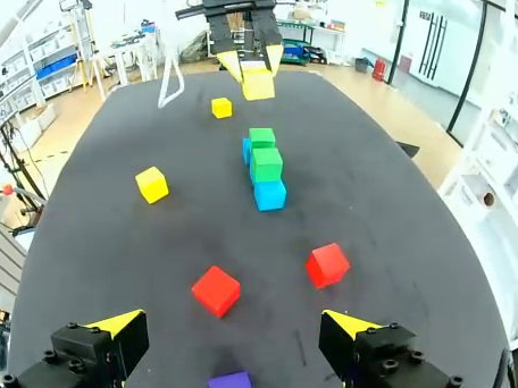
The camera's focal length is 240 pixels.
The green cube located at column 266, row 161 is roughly 0.035 meters across.
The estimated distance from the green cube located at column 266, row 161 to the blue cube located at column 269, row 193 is 0.037 meters.
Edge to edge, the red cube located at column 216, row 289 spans 0.035 meters.
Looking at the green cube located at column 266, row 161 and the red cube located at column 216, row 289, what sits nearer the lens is the red cube.
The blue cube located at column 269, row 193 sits 0.271 meters from the camera.
